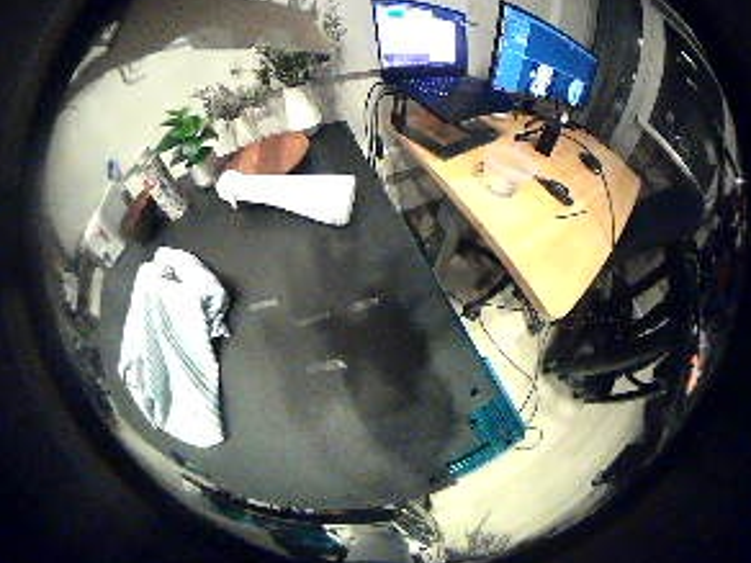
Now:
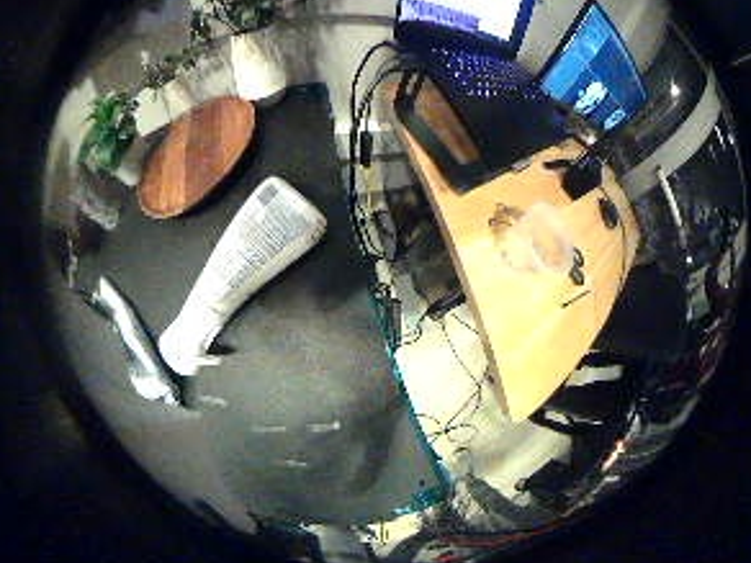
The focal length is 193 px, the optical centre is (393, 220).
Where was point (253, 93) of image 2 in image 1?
[300, 126]
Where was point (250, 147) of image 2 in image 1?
[306, 156]
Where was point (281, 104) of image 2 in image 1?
[319, 133]
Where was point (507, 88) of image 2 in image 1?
[459, 90]
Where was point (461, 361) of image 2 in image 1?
[509, 359]
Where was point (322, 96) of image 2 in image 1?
[346, 129]
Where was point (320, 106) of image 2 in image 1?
[346, 132]
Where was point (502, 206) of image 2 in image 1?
[481, 164]
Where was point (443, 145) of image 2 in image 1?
[430, 138]
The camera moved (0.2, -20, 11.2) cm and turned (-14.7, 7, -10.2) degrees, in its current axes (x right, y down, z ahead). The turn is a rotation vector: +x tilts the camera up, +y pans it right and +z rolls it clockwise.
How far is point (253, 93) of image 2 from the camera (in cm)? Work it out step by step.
In image 1: (300, 126)
Lens distortion: too large to triangulate
Depth ≈ 25.3 cm
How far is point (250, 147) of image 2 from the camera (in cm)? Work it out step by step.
In image 1: (306, 156)
Lens distortion: too large to triangulate
Depth ≈ 26.9 cm
